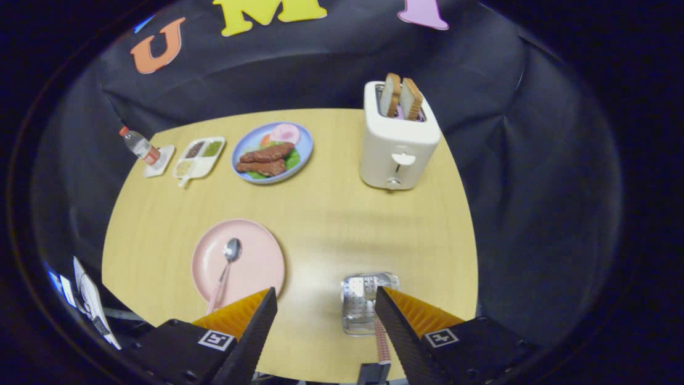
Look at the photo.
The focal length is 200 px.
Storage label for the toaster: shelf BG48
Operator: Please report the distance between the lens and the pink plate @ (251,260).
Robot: Estimated at 12.6 inches.
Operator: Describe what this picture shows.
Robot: A light wooden table against black cloth holds a white toaster, a pink plate, a blue plate of food, a small bottle, a divided white dish and a metal container, with two gripper fingers in front.
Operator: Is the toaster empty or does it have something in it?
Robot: It has slices of bread sticking out of the top.
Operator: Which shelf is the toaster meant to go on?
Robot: Shelf BG48
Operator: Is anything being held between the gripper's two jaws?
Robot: No, nothing is held between the two jaws.
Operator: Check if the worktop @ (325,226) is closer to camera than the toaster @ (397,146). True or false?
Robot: False.
